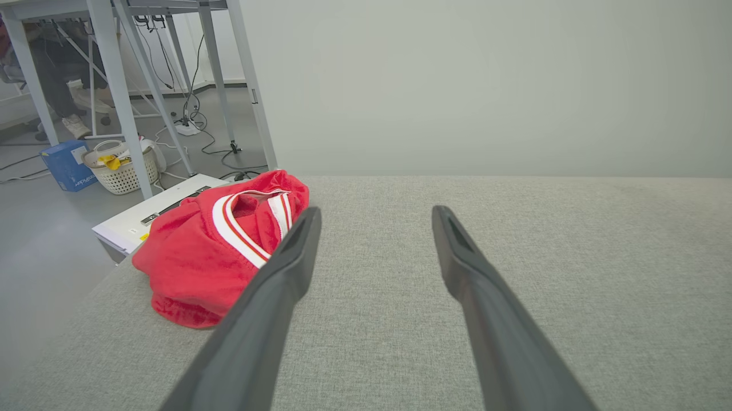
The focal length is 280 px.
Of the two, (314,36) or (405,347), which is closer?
(405,347)

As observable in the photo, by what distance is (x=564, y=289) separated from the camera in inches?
9.39

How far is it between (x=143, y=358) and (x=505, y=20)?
656mm

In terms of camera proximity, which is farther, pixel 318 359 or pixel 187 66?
pixel 187 66

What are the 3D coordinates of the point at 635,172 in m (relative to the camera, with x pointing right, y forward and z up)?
(0.590, 0.589, 0.053)

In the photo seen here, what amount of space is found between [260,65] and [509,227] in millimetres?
558

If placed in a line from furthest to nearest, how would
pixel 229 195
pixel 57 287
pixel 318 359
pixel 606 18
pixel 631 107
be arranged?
1. pixel 57 287
2. pixel 631 107
3. pixel 606 18
4. pixel 229 195
5. pixel 318 359

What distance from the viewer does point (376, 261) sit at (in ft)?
0.90

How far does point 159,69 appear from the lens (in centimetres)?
191.6

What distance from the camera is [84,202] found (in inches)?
41.23

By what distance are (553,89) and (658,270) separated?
398 mm

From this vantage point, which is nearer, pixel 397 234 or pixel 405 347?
pixel 405 347

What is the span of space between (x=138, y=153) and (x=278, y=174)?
78.7 cm

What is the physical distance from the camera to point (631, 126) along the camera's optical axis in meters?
0.54

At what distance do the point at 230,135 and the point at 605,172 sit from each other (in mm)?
1466

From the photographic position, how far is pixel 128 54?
1930mm

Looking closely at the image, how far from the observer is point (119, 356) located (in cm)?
21.0

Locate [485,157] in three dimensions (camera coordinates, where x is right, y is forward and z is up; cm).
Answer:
(26.6, 61.8, 8.6)

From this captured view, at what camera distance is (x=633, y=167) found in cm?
58.5

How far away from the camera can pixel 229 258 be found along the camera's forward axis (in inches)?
8.70

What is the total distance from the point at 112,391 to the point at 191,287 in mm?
91

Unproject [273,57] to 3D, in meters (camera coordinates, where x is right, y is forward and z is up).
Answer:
(-0.188, 0.566, 0.284)

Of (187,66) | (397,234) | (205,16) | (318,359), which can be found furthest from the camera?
(187,66)
